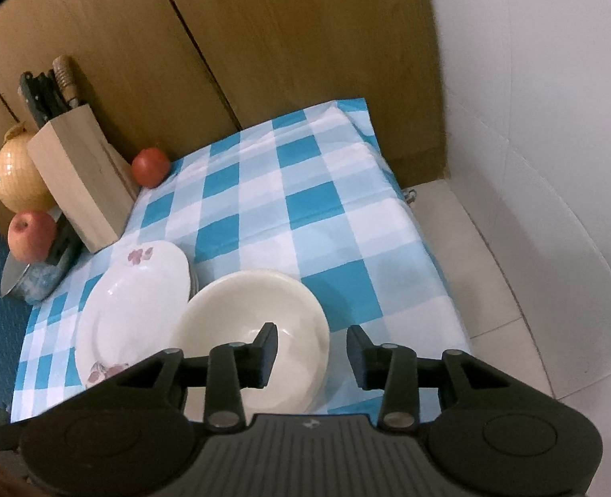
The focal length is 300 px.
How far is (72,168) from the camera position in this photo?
308 millimetres

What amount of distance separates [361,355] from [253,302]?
0.346 ft

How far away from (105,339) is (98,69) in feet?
1.335

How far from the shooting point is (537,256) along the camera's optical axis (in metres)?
0.333

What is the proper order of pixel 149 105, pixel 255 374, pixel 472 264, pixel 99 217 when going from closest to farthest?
pixel 255 374 < pixel 99 217 < pixel 149 105 < pixel 472 264

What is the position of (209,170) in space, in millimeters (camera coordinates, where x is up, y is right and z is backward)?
(116, -142, -415)

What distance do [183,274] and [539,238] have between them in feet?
1.433

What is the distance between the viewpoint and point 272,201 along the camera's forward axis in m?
0.323

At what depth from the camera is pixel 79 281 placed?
14.51 inches

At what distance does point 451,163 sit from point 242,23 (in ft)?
1.581

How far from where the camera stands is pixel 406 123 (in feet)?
1.658

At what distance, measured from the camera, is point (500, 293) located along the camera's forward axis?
0.448 metres

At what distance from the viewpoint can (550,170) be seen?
0.833ft

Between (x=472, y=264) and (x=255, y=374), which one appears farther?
(x=472, y=264)

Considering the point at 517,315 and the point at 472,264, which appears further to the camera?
the point at 472,264

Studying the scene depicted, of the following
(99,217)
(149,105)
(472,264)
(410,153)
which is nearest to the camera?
(99,217)

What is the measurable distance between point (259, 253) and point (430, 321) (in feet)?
0.542

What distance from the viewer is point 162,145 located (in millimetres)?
461

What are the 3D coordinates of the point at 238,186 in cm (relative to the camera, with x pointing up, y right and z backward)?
(7.8, -8.4, -36.3)

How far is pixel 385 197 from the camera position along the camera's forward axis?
27.9 cm

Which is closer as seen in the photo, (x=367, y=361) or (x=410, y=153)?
(x=367, y=361)

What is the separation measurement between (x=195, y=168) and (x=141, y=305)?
9.87 inches

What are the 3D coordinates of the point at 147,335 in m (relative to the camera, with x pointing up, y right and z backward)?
(-0.079, -0.146, -0.238)
